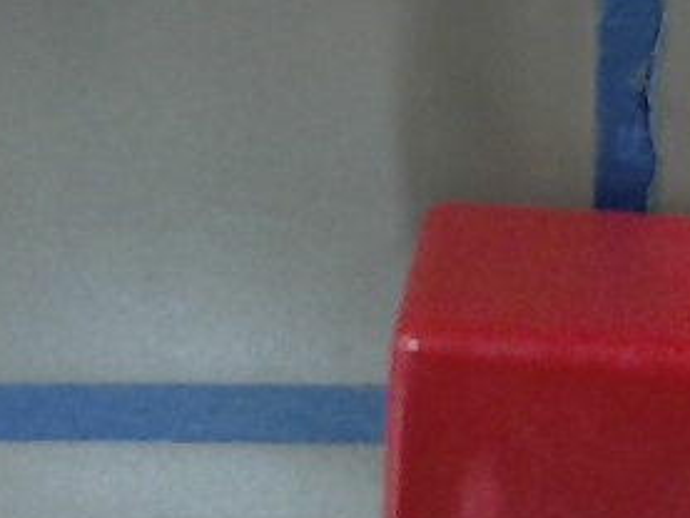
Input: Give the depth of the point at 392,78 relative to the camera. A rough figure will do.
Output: The camera is 16 cm from the point at 392,78.
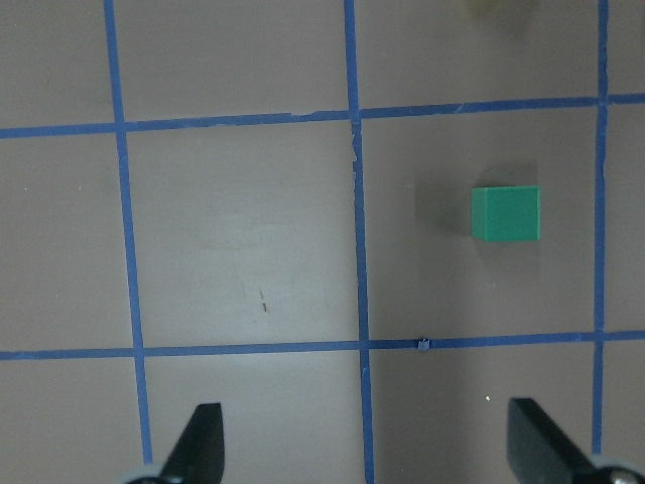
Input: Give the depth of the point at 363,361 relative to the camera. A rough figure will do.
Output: The camera is 49 cm from the point at 363,361.
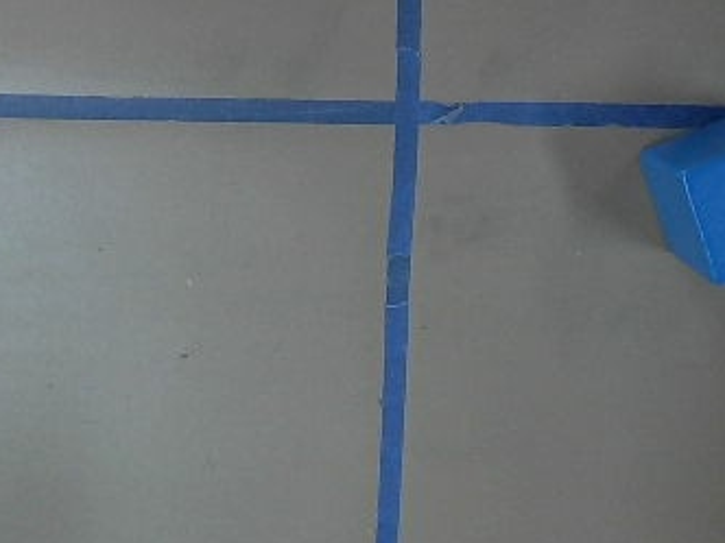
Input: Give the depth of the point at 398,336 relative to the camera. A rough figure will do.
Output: The camera is 45 cm from the point at 398,336.
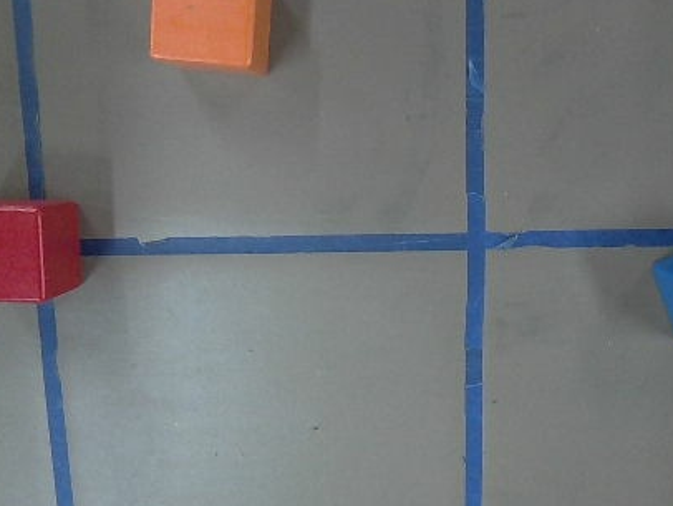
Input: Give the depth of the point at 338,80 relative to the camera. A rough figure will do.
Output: The camera is 42 cm from the point at 338,80.
